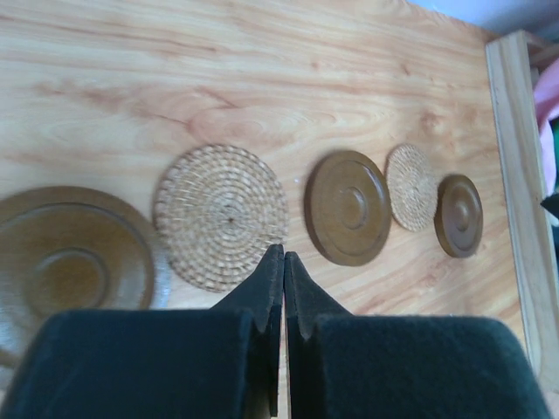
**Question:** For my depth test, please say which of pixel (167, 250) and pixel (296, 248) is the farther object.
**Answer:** pixel (296, 248)

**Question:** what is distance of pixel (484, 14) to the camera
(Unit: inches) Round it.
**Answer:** 19

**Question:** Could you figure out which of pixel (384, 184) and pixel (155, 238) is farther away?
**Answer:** pixel (384, 184)

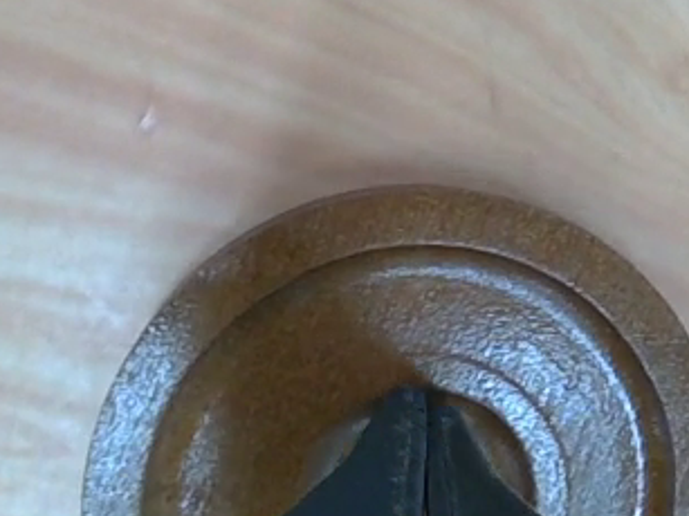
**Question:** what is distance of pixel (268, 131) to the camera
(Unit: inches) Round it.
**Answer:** 6

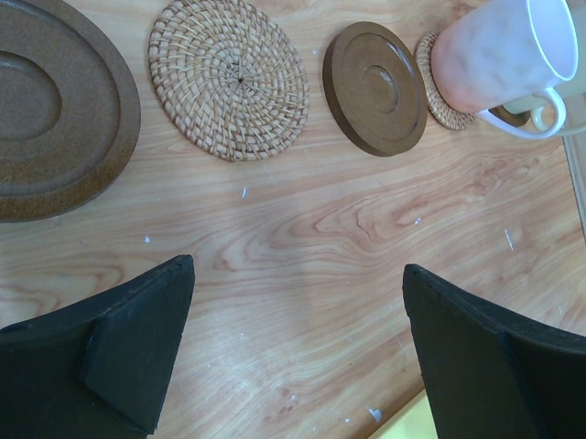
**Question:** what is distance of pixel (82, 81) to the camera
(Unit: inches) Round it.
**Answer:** 7

